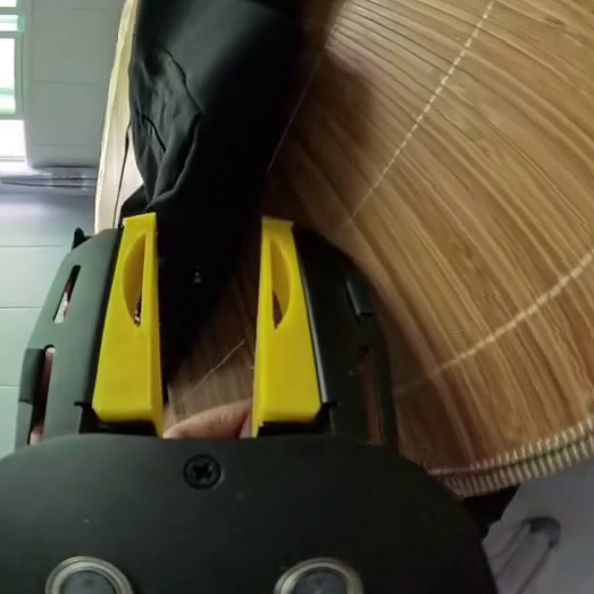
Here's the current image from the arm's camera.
Which is the more faraway one, the surface at (199, 383) or the surface at (469, 165)?
Answer: surface at (199, 383)
What's the depth of the surface at (50, 140) in this frame? [millimetres]
Answer: 1780
If I drew a straight line from the surface at (50, 140) to the surface at (36, 242), how long would it be? [millimetres]
Answer: 861
The surface at (25, 11) vs the surface at (441, 244): how much deeper into the scene is the first? [millimetres]
Answer: 816
Let me know the depth of the surface at (36, 242). [millimetres]
Answer: 1911
